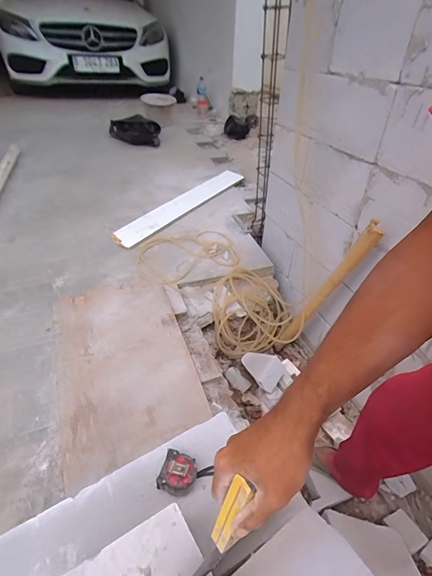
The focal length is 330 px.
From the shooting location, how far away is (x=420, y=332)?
11.86 inches

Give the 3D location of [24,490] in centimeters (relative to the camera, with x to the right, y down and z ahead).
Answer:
(-44.3, 46.8, 76.5)

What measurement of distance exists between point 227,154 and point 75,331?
195.6cm

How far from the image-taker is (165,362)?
103.4 centimetres

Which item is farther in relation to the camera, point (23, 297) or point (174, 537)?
point (23, 297)

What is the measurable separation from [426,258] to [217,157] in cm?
238.3

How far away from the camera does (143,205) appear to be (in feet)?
6.051

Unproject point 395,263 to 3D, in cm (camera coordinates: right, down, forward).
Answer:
(17.5, -2.3, 31.7)

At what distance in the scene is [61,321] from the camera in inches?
44.33

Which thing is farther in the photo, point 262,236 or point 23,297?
point 262,236

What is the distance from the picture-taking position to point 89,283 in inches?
50.18

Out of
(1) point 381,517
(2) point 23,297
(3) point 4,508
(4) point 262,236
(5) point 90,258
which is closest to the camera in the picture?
(3) point 4,508

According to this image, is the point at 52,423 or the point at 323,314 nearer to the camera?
the point at 52,423

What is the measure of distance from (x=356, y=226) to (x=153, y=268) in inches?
31.19

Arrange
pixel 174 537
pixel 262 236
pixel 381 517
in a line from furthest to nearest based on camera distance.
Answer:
1. pixel 262 236
2. pixel 381 517
3. pixel 174 537

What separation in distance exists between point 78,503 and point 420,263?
0.639m

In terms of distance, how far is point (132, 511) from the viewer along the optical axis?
1.874 feet

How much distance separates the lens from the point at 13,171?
173.4cm

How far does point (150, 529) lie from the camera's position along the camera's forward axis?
17.46 inches

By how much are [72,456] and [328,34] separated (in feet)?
4.489

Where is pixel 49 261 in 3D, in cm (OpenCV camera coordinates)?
(-67.6, -10.9, 134.0)

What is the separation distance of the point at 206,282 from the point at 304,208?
0.494m

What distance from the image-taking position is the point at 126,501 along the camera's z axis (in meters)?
0.579
